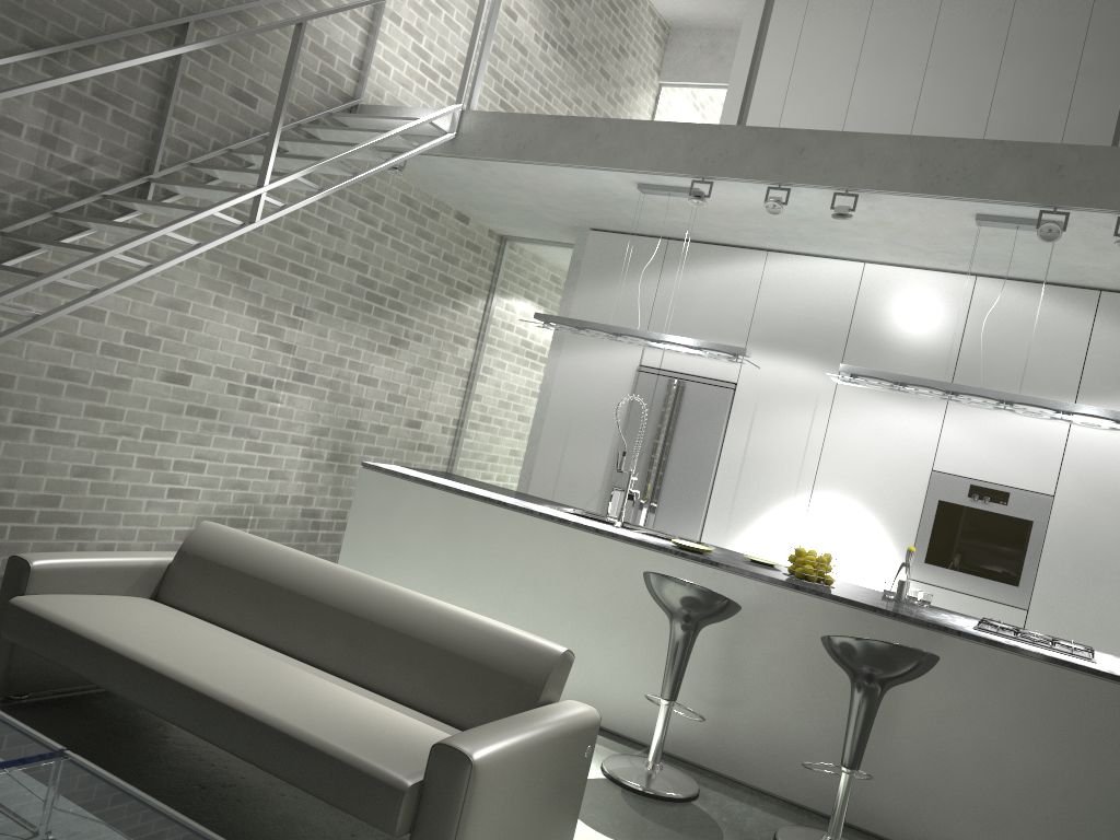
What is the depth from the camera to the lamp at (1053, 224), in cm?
459.9
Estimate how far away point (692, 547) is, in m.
4.988
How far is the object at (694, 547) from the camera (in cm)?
499.6
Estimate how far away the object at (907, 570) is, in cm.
488.3
